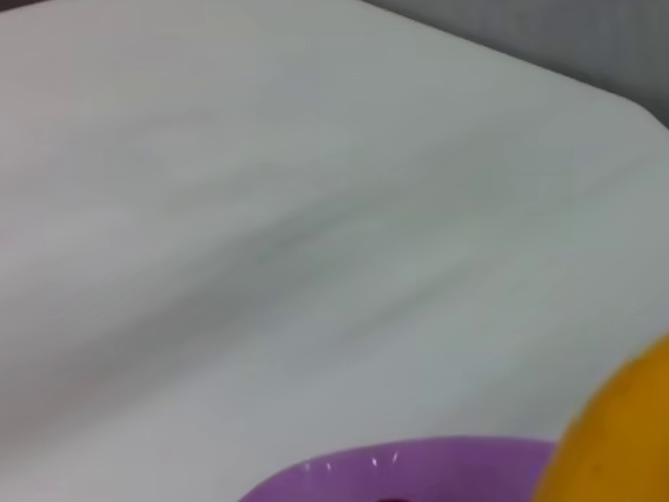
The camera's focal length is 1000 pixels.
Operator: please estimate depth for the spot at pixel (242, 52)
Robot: ~68.0 centimeters.
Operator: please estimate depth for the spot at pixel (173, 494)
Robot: ~36.1 centimeters.
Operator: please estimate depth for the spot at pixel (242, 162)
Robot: ~55.7 centimeters.
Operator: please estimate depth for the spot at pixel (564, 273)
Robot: ~47.3 centimeters.
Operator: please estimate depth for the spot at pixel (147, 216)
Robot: ~50.9 centimeters.
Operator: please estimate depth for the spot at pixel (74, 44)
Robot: ~68.3 centimeters.
